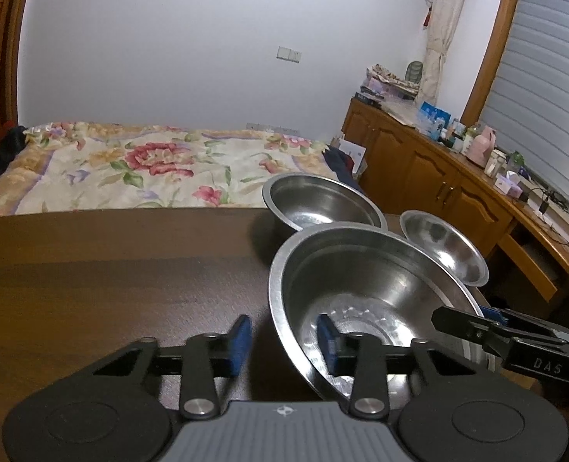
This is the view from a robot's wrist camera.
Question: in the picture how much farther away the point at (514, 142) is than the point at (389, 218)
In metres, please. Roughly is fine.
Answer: ~0.85 m

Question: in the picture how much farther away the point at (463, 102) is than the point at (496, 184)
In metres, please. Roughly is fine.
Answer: ~0.43 m

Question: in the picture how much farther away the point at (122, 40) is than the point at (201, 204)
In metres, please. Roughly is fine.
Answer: ~0.51 m

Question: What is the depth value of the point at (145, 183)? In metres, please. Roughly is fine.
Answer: ~0.79 m

